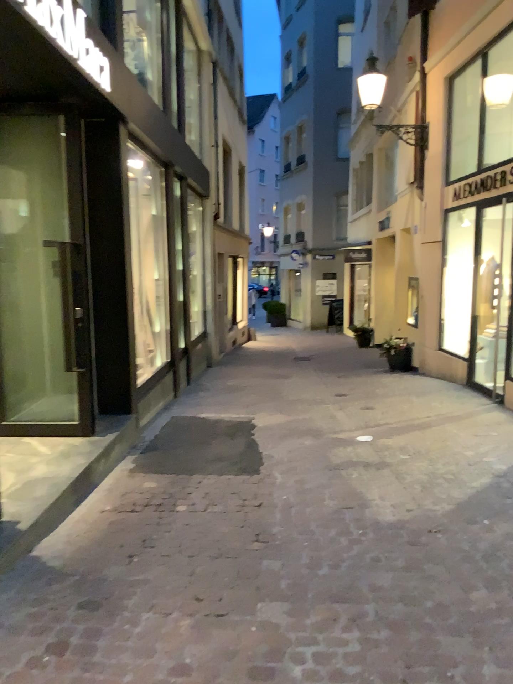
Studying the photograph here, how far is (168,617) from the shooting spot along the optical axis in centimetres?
231

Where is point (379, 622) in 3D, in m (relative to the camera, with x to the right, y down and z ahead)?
(0.51, 1.18, 2.31)

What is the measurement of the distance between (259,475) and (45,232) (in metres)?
2.53

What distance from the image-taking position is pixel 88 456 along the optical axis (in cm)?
412

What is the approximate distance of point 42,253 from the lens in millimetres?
4484

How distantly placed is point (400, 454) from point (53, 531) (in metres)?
2.83

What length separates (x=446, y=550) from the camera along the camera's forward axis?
297 centimetres

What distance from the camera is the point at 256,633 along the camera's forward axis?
87.1 inches

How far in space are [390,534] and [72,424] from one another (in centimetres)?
277

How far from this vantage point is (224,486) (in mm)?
3934

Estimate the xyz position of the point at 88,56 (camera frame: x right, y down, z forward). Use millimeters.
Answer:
(-1110, -1848, 3744)

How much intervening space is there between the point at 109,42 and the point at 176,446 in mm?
3294

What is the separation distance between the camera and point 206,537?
3.10 meters

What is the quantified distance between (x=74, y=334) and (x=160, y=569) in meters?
2.35

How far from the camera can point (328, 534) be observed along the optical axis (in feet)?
10.4

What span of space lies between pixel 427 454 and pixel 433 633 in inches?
101

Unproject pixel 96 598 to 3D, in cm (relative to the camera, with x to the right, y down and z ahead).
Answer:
(-69, 114, 244)

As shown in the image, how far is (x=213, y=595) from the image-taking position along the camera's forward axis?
2484mm
